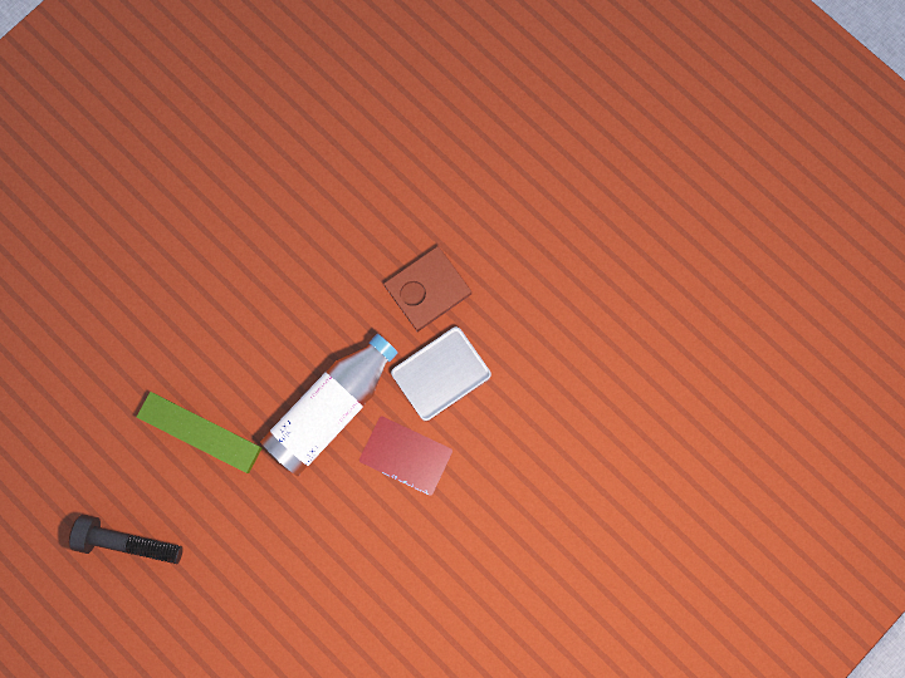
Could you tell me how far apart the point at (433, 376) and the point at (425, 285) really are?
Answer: 3.8 inches
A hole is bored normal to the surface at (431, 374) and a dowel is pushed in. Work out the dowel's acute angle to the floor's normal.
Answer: 0 deg
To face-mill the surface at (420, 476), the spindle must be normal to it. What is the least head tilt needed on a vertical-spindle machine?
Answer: 0 deg
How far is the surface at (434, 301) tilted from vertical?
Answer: 90 deg
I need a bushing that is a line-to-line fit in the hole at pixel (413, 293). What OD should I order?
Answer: 1.1 inches
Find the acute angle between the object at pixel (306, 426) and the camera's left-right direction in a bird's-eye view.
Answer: 48 deg
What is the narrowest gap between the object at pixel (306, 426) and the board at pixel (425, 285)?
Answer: 1.3 inches
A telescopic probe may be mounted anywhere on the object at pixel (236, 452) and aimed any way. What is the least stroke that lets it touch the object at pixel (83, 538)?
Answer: 3.7 inches
